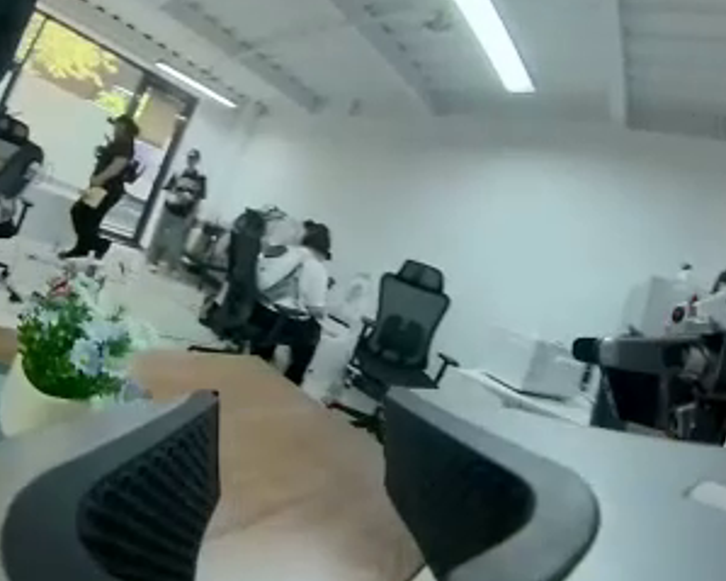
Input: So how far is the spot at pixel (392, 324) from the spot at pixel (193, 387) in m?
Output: 2.05
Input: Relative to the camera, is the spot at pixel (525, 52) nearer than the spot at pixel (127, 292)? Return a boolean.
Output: true
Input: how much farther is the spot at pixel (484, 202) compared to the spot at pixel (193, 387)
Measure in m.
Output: 2.40
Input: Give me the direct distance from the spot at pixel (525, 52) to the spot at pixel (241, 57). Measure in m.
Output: 2.90
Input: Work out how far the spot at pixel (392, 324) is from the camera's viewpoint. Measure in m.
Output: 2.63
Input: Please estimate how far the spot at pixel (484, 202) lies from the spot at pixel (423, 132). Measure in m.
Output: 1.03
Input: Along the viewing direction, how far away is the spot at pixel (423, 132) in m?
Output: 3.46
